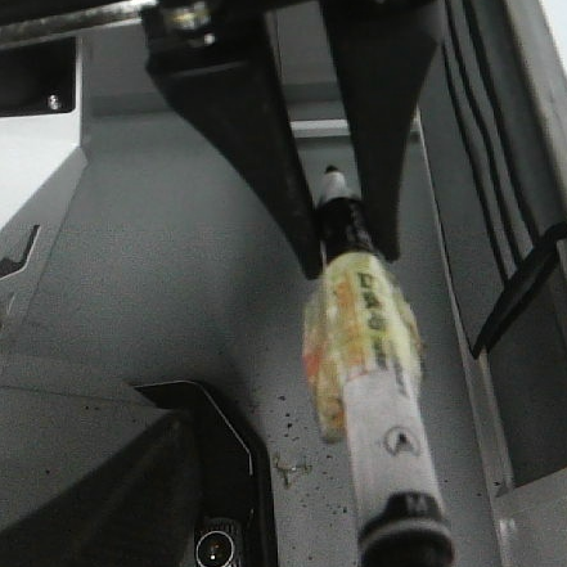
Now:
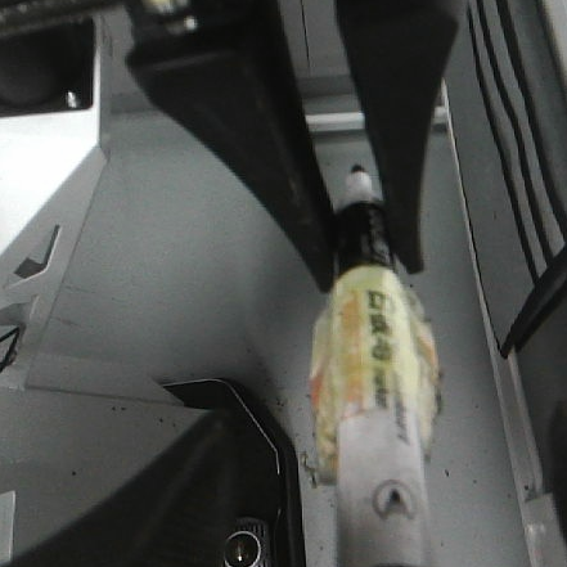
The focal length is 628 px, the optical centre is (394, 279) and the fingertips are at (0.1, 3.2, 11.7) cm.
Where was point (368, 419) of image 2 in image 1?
[371, 378]
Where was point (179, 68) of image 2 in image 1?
[197, 74]
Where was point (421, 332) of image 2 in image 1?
[404, 309]
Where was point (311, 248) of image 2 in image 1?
[301, 238]
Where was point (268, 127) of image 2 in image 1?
[268, 127]
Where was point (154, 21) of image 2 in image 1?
[177, 36]
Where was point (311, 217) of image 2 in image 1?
[302, 209]
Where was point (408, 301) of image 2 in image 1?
[392, 282]
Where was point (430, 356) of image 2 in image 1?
[413, 331]
